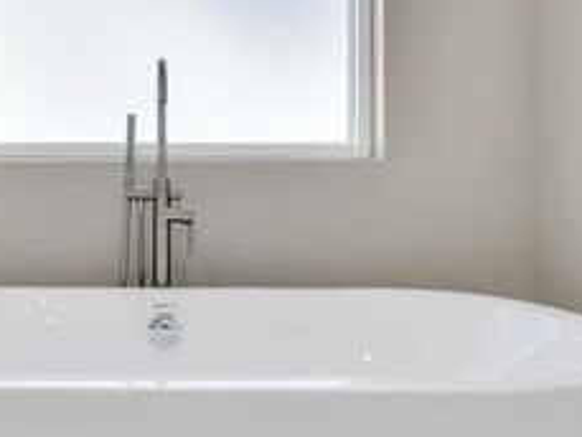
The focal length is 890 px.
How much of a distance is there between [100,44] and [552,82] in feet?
4.06

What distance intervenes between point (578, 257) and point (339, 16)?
3.03 feet

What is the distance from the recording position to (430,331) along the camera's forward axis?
2284 millimetres

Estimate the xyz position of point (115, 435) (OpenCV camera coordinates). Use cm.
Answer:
(-27, 33, 137)

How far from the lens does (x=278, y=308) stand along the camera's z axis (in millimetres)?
2286

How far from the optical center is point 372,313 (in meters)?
2.30

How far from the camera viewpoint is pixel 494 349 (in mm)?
2180

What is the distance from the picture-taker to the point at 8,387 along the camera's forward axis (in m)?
1.32

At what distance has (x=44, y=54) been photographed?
8.22ft

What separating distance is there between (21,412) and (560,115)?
1632 millimetres

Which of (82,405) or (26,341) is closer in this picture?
(82,405)

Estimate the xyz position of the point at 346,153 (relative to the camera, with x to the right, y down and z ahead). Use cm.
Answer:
(15, -19, 261)

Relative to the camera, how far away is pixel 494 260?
259 centimetres

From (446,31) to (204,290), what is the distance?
99cm

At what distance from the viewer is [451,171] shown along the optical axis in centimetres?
255

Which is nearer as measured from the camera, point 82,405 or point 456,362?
point 82,405

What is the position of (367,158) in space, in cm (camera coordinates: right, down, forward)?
(20, -17, 252)

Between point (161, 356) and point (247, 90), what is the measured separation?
83cm

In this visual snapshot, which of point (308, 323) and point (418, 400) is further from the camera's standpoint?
point (308, 323)

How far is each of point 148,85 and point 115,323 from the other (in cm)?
74

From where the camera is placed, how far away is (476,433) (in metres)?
1.47
